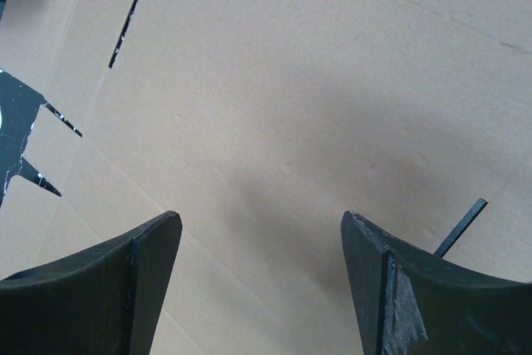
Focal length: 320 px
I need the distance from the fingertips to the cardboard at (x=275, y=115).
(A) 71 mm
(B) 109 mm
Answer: (A) 71 mm
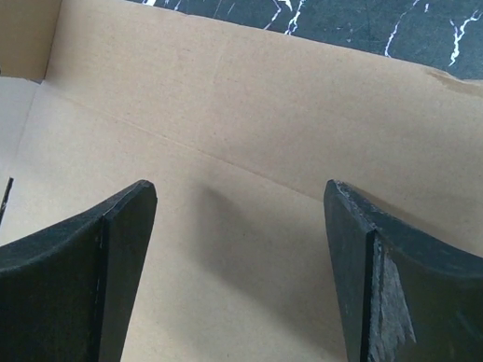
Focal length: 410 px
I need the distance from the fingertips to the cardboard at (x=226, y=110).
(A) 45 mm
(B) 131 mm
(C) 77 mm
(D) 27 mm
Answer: (A) 45 mm
